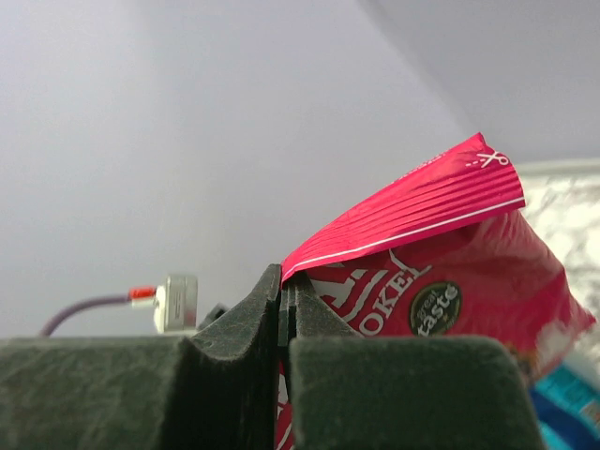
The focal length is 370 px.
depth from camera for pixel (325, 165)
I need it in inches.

27.6 in.

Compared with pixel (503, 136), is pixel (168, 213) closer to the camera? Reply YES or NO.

YES.

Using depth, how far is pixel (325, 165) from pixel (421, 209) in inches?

23.1 in.

